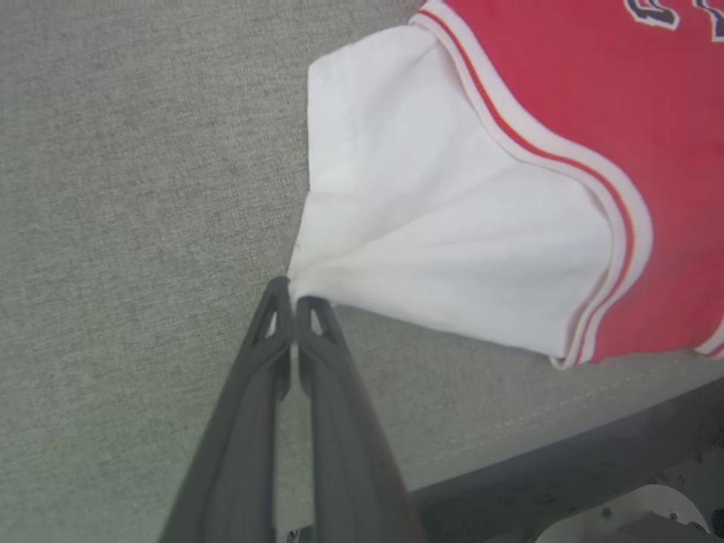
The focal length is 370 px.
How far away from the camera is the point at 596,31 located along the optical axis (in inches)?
6.21

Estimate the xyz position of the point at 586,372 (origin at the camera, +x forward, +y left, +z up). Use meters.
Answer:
(0.151, -0.085, -0.038)

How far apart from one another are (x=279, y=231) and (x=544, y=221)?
0.301ft

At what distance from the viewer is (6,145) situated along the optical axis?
0.396ft

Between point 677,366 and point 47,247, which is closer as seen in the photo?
point 47,247

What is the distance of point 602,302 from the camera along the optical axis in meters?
0.143

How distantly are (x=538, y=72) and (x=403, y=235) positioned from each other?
86mm

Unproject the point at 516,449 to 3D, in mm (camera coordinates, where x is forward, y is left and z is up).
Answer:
(144, -56, -65)

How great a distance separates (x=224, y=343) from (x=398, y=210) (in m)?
0.077

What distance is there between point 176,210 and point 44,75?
0.271 ft

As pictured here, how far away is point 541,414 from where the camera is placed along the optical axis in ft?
0.479

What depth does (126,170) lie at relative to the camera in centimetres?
12.6

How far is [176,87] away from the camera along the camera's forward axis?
0.437 ft

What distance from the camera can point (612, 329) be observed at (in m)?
0.147

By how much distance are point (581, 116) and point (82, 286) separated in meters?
0.195

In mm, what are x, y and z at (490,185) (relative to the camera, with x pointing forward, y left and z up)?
(138, -46, 31)

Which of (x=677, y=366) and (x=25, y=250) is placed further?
(x=677, y=366)

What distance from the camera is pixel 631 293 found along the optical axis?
0.145m

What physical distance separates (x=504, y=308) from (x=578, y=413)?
5.1 centimetres

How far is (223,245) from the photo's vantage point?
5.01 inches
